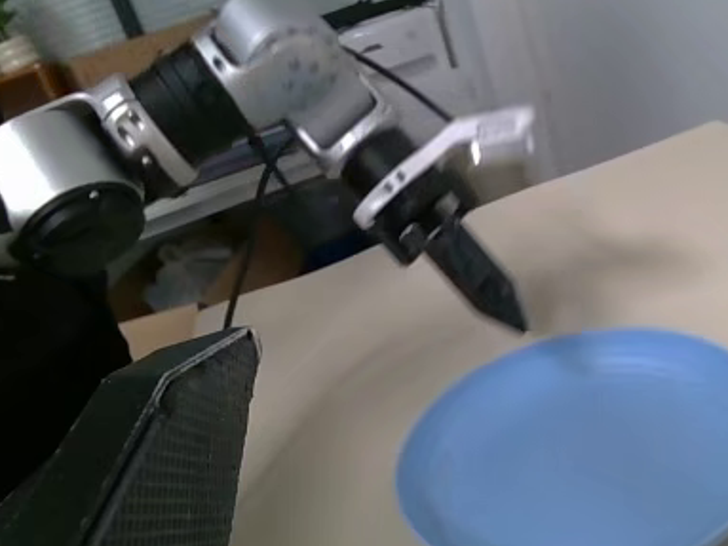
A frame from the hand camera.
Along the viewing direction, how far away is the spot at pixel (147, 151)? Round it. Tell me briefly. Somewhere near 17 inches.
distance from the spot at pixel (453, 151) to the spot at pixel (147, 151)? Round it. Tell me briefly. Roughly 7 inches.
The spot at pixel (723, 470) or the spot at pixel (453, 151): which one is farther away from the camera? Tell me briefly. The spot at pixel (453, 151) is the more distant one.
What's the range from the camera to the spot at pixel (479, 432)? Round it. Tell me briefly. That's 16 inches.
Find the depth of the spot at pixel (116, 82). Round it. Tell me briefly. Approximately 17 inches.
Pick the nearer of the spot at pixel (94, 411) and the spot at pixel (59, 181). Tell me briefly. The spot at pixel (94, 411), it seems.
Any idea how far the spot at pixel (94, 411) is from the spot at pixel (116, 82)? Round it. Tell me briefly. approx 15 inches
If I drew a straight line from the spot at pixel (723, 470) to the spot at pixel (59, 181), how long would it be? Round it. Tell me briefly. I'd say 14 inches.
